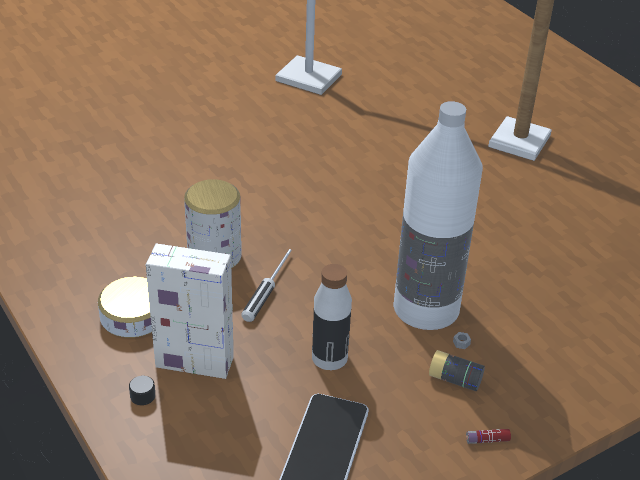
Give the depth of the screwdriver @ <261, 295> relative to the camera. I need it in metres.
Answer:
1.38 meters
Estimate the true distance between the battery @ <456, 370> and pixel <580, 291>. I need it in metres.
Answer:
0.26 meters
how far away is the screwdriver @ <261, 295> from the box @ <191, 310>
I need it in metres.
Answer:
0.17 meters
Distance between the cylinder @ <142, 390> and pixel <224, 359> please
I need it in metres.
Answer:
0.10 meters
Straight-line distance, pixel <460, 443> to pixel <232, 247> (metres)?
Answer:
0.41 meters
